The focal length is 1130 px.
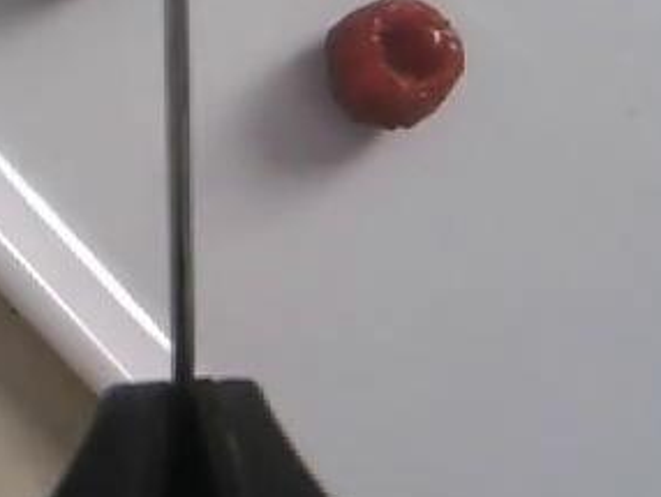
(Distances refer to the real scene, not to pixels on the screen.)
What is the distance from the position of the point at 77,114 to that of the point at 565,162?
0.10 meters

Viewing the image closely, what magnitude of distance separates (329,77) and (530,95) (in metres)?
0.05

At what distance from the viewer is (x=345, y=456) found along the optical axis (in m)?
0.23

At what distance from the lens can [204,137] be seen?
22.0cm

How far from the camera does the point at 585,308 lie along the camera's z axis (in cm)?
25.0

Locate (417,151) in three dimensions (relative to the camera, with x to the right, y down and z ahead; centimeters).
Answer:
(1.8, -2.0, 23.6)

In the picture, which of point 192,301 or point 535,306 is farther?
point 535,306

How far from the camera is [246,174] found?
22.3 centimetres

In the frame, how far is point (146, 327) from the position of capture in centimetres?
21.6

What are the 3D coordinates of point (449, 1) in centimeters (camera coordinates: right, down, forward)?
(2.5, -5.2, 24.0)

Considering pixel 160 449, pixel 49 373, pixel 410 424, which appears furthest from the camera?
pixel 410 424

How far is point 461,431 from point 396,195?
49 millimetres

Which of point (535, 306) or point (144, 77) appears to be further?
point (535, 306)

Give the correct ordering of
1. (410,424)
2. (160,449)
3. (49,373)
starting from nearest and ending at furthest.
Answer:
(160,449)
(49,373)
(410,424)

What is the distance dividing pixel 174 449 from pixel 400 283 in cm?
13.7

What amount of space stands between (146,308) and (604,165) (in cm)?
10.3

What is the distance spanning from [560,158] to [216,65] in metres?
0.08

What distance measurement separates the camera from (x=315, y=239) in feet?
0.75

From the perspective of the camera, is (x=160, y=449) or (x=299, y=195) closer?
(x=160, y=449)

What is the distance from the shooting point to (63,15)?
21.1 cm

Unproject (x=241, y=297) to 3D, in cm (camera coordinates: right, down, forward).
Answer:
(-1.7, 1.0, 22.3)

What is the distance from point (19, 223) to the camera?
205 millimetres

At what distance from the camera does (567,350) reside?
0.815ft
